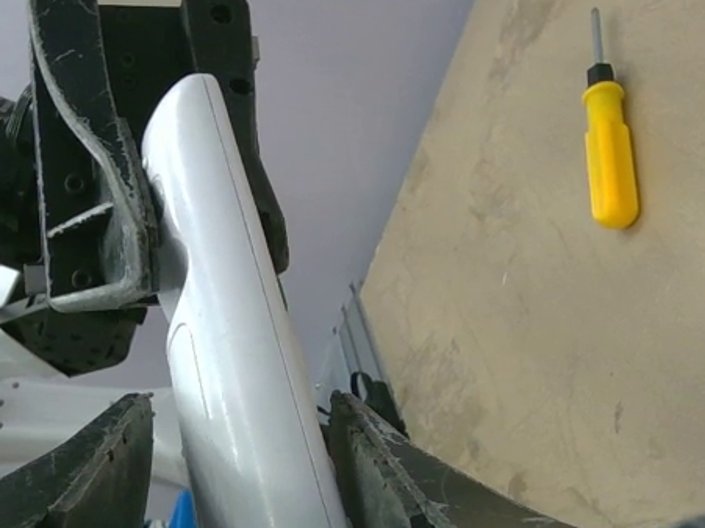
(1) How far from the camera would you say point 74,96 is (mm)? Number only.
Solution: 184
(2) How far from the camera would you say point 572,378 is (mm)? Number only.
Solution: 344
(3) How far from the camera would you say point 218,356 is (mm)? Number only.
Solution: 122
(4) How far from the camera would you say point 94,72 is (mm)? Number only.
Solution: 192
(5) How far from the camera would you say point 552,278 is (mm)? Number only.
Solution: 388
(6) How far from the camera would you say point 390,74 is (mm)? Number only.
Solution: 696
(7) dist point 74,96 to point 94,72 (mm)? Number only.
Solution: 12
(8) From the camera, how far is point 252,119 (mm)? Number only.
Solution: 195
